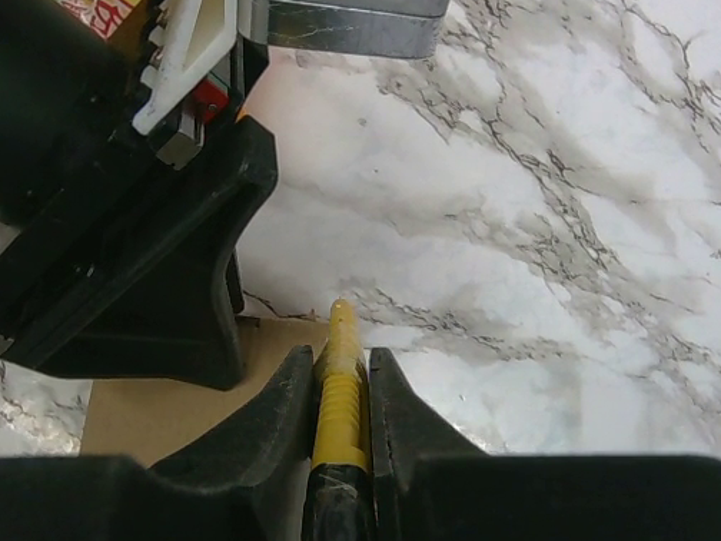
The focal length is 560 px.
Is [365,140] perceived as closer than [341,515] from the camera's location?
No

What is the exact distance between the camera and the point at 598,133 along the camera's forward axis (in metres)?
0.32

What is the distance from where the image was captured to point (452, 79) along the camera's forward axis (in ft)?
1.02

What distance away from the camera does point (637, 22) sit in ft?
1.08

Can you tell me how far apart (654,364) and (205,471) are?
287mm

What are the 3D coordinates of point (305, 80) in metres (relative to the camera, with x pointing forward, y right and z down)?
(0.304, -0.029, -0.101)

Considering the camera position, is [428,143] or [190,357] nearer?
[190,357]

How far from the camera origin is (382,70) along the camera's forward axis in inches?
12.16

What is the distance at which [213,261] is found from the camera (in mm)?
155

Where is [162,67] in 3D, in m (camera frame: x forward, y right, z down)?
(0.123, -0.043, -0.044)

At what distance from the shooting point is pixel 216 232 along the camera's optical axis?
0.15 m

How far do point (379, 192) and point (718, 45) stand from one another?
0.743 ft

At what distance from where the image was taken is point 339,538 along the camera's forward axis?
79 millimetres

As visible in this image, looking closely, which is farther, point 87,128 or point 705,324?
point 705,324

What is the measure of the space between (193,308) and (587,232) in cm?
22.0

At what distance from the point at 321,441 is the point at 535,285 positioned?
0.22 m

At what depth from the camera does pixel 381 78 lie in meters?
0.31

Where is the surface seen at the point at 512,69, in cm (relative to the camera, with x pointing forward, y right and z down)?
(31.6, 8.5, -11.3)

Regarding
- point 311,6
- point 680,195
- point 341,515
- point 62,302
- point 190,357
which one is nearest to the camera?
point 341,515

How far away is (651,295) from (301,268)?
19.0 centimetres

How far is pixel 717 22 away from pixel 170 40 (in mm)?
346

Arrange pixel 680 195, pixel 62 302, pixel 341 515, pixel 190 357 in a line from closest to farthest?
1. pixel 341 515
2. pixel 62 302
3. pixel 190 357
4. pixel 680 195

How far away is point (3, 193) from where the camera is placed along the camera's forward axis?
0.442 ft
